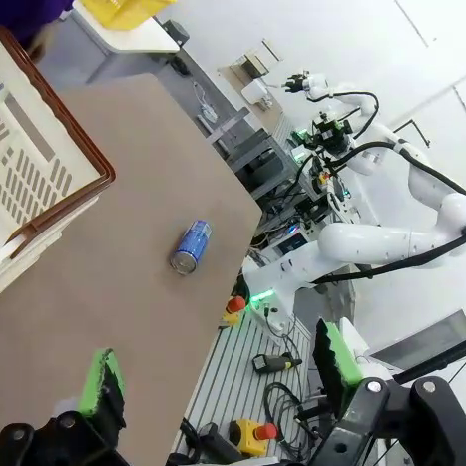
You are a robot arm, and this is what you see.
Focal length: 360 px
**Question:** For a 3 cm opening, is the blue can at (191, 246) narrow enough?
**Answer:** No.

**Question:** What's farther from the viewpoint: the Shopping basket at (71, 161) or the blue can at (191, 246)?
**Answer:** Between the Shopping basket at (71, 161) and the blue can at (191, 246), the more distant from the lens is the blue can.

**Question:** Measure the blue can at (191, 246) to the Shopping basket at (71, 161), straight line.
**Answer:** Between the blue can at (191, 246) and the Shopping basket at (71, 161), the distance is 36.1 cm.

